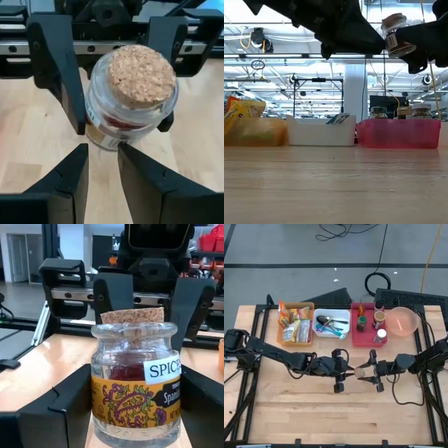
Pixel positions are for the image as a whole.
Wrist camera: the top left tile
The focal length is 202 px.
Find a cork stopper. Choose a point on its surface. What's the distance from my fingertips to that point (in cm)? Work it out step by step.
Where the fingertips would meet: at (101, 149), depth ≈ 11.0 cm
Cork stopper: at (142, 68), depth ≈ 8.3 cm
Ahead = object depth - fingertip depth = 8.3 - 11.0 = -2.7 cm
Right of the fingertips ≈ 1.4 cm
Down from the fingertips ≈ -3.8 cm
Straight-line distance = √(ahead² + right² + down²) = √((-2.7)² + 1.4² + (-3.8)²) = 4.9 cm
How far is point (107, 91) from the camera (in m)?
0.084
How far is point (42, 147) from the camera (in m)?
0.300
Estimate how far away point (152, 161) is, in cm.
8.0
